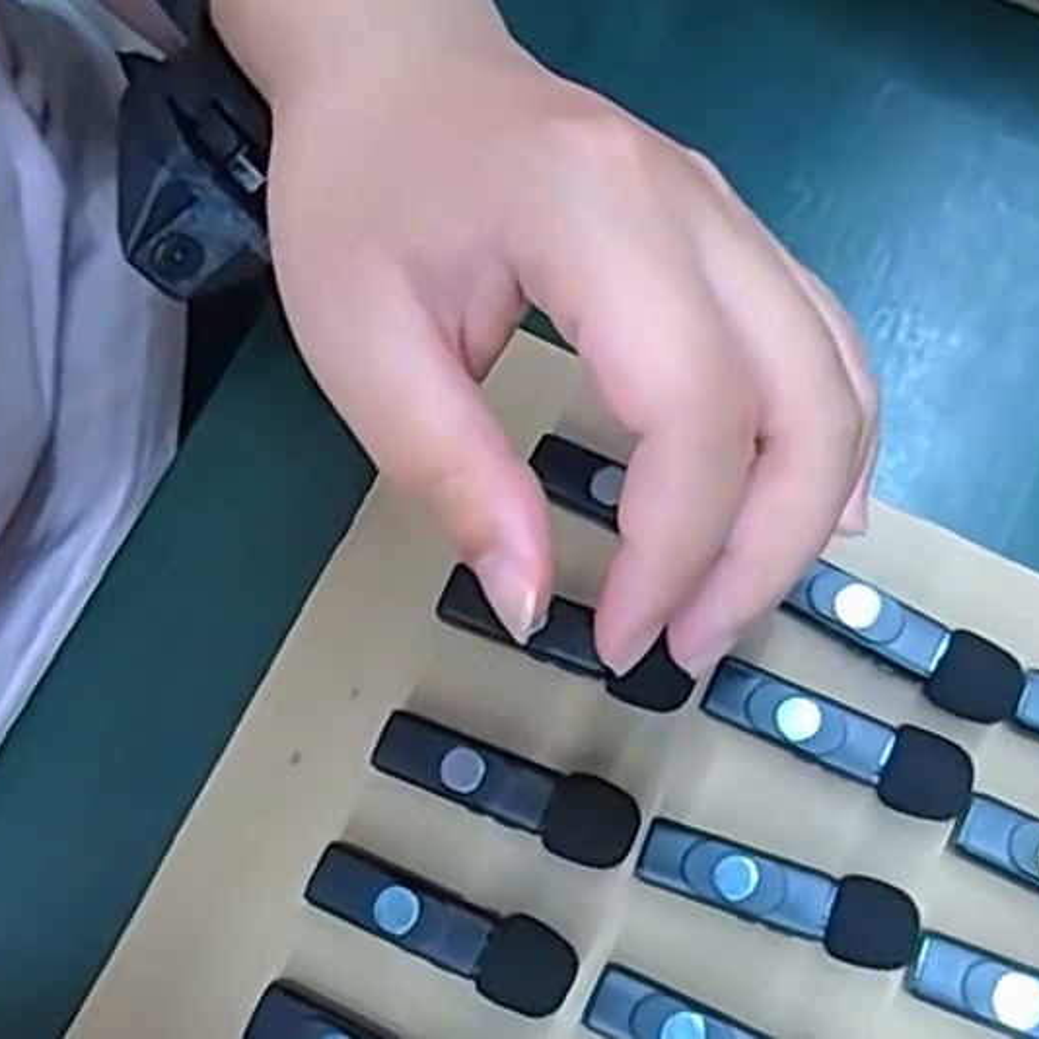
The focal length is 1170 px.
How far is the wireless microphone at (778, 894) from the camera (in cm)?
27.1
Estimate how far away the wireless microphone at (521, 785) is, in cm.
27.7
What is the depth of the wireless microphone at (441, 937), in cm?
27.2
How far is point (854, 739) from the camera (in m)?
0.273
